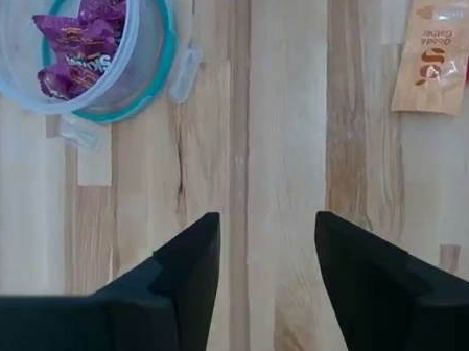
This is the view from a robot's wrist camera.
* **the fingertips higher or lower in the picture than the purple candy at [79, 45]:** lower
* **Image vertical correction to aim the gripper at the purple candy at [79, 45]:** up
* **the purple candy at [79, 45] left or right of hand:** left
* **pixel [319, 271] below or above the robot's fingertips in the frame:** below
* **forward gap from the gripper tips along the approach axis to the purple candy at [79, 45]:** 0.23 m
